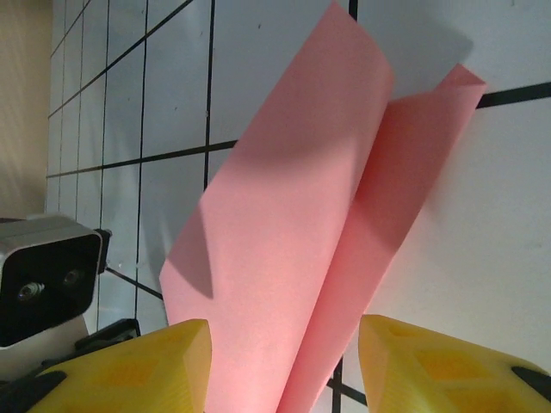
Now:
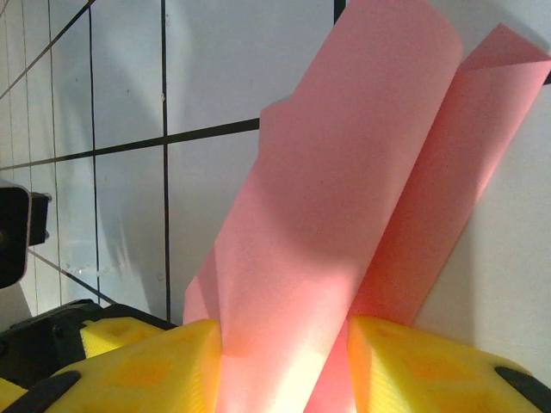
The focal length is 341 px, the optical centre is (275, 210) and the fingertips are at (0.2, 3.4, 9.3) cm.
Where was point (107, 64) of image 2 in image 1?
[157, 87]
